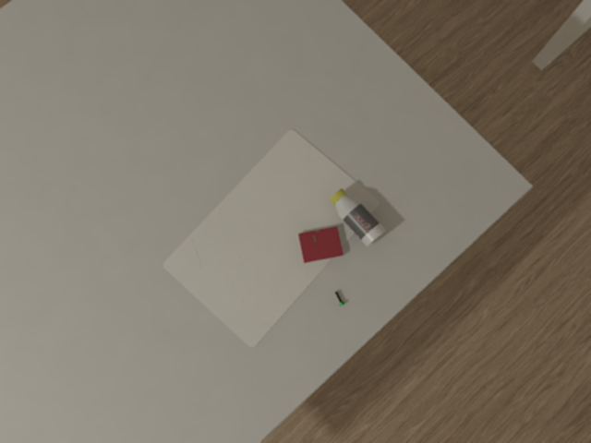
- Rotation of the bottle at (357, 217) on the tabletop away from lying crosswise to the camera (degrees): 49°
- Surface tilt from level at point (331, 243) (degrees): 0°
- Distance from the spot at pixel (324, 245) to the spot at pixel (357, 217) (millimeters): 75 mm
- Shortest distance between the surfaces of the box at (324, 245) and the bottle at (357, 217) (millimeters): 14 mm
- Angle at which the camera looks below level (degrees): 77°
